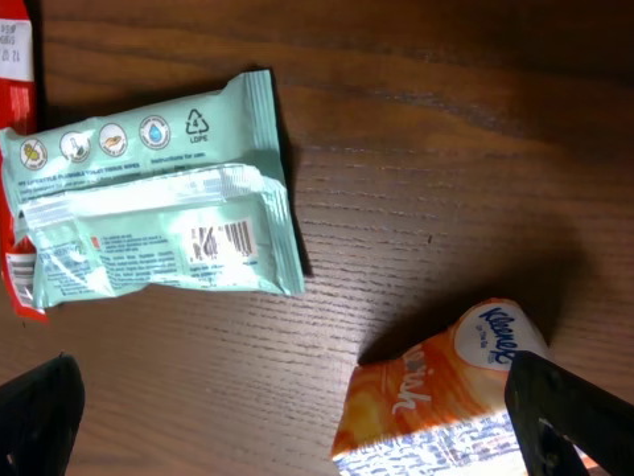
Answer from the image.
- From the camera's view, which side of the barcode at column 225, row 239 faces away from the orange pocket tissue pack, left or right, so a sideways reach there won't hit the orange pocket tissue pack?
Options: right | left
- left
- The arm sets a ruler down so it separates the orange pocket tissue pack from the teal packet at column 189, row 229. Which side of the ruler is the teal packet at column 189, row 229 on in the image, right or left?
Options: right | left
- left
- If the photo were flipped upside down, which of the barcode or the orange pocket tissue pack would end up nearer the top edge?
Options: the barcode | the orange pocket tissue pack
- the orange pocket tissue pack
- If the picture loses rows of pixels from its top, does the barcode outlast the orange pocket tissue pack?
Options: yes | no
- no
